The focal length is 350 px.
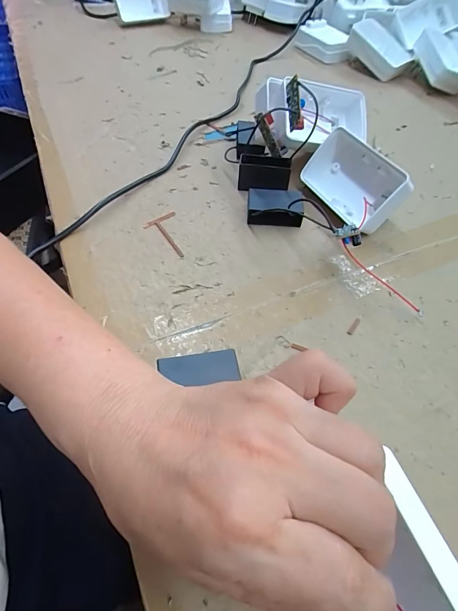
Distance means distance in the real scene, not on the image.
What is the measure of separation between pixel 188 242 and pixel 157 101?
0.843ft

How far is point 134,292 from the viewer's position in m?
0.263

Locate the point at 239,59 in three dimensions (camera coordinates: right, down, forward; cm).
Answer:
(1.6, -37.4, 53.4)

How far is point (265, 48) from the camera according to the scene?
0.556 metres

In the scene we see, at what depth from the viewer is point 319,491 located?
0.113m

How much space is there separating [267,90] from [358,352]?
26.0 centimetres

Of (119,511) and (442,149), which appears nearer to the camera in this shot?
(119,511)

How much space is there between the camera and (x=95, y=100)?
1.480 ft

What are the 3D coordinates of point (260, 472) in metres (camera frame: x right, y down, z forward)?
(0.010, 0.053, 0.112)

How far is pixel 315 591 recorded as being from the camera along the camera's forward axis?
0.100m

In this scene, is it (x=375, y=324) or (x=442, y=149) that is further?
(x=442, y=149)

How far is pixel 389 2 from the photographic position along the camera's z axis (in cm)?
57.0

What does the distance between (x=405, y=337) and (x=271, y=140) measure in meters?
0.212

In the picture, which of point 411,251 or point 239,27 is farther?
point 239,27

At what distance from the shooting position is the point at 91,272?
10.66 inches

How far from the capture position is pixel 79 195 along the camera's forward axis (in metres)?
0.356

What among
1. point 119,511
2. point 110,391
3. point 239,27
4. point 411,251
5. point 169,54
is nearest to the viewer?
point 119,511

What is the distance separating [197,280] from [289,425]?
164 mm

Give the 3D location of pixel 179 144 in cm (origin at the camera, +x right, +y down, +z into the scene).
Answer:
(-5.4, -17.5, 38.4)

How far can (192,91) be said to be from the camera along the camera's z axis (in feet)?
1.548

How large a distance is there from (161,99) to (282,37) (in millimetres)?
302

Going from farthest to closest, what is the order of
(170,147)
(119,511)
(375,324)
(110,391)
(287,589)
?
(170,147) → (375,324) → (110,391) → (119,511) → (287,589)

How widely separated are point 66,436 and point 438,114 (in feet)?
1.764
